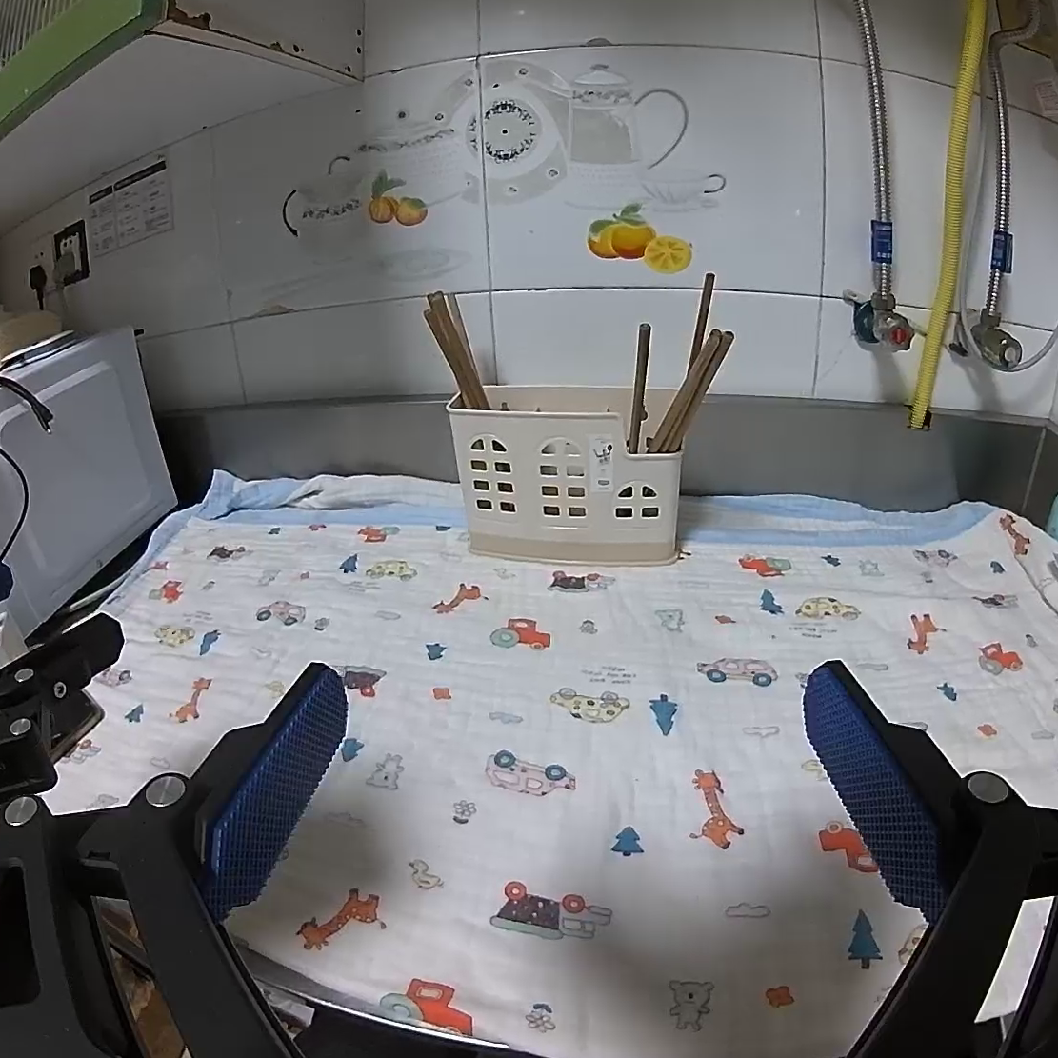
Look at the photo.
- Would you say the cartoon-print cloth or the yellow hose is farther from the camera?
- The yellow hose.
- I'd like to know the width of the cream plastic utensil holder.
- 7.4 inches.
- Camera distance of the cream plastic utensil holder?
- 19.3 inches.
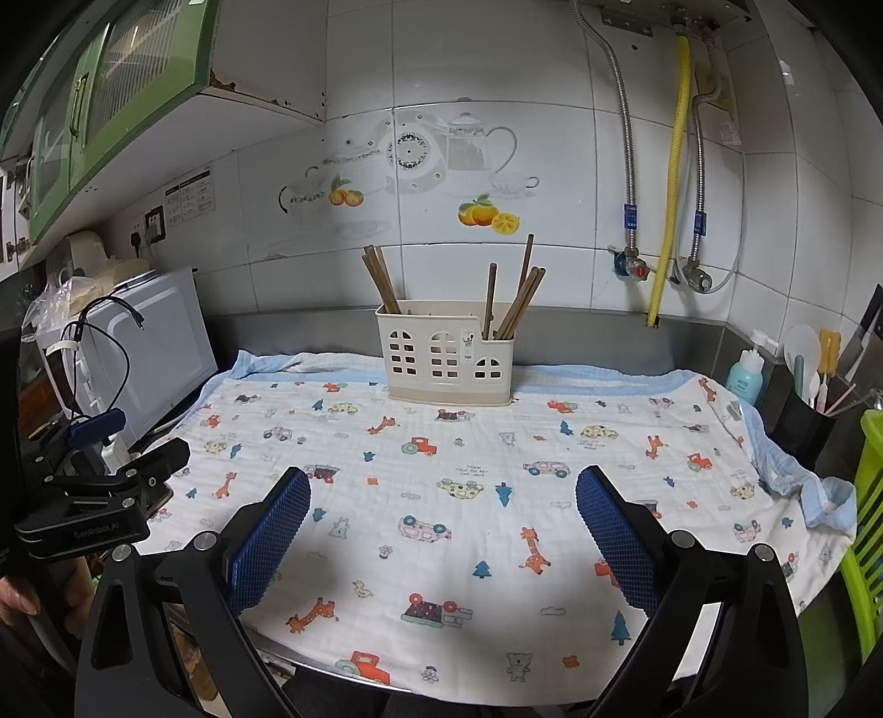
- Would you say the cream plastic utensil holder or the cartoon-print cloth is farther from the camera?
- The cream plastic utensil holder.
- Camera distance of the yellow hose?
- 20.1 inches.
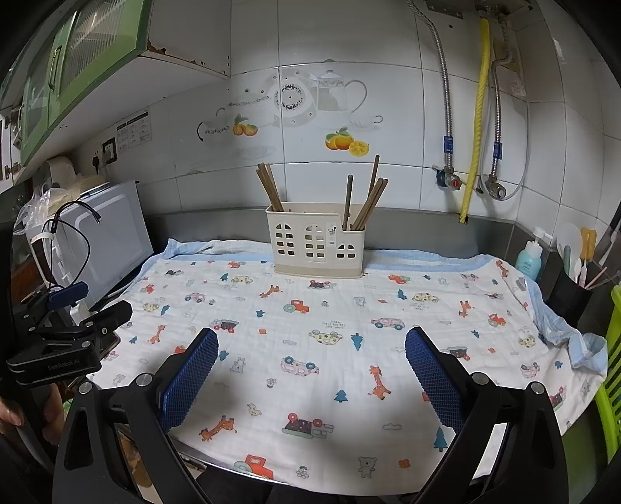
- Would you say the cartoon-printed cloth or the yellow hose is farther from the camera?
- The yellow hose.
- Camera distance of the cream plastic utensil holder?
- 18.5 inches.
